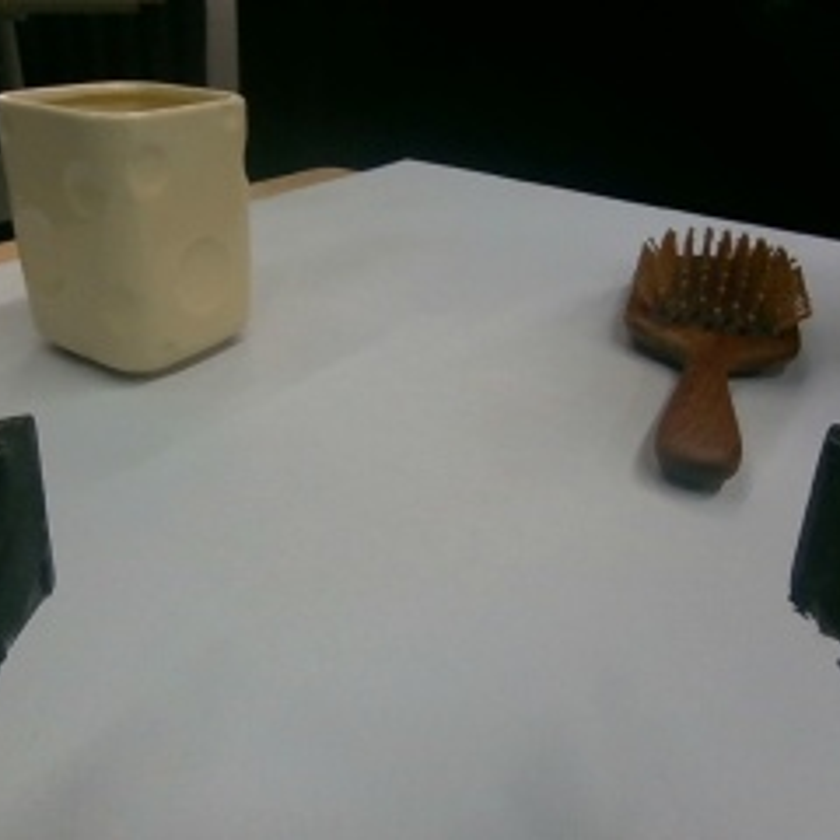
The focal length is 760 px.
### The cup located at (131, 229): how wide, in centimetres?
Best guess: 9.8 cm.

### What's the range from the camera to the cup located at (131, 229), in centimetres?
Its depth is about 29.4 cm.

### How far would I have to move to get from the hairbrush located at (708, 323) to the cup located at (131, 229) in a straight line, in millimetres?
271 mm

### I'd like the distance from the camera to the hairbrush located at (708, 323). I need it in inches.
14.5 in.

